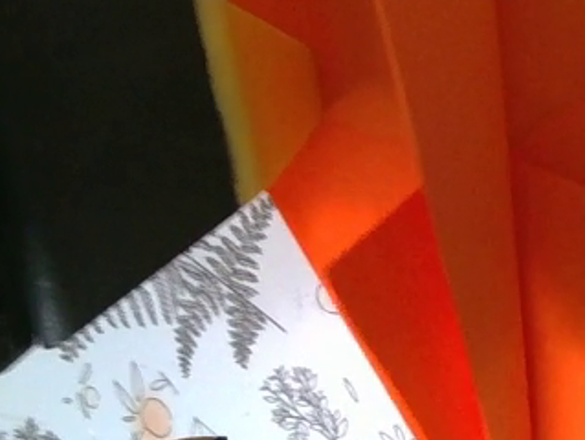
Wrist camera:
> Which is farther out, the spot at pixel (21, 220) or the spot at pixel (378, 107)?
the spot at pixel (378, 107)
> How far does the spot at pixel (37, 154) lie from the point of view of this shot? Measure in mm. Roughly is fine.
approx. 105 mm
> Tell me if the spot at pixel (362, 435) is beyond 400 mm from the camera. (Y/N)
N
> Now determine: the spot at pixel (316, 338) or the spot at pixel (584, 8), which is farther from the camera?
the spot at pixel (316, 338)
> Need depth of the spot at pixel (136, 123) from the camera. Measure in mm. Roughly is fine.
approx. 111 mm
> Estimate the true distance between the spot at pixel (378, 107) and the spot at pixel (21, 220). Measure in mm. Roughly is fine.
approx. 71 mm
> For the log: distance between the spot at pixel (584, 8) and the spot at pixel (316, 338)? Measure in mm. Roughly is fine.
approx. 93 mm
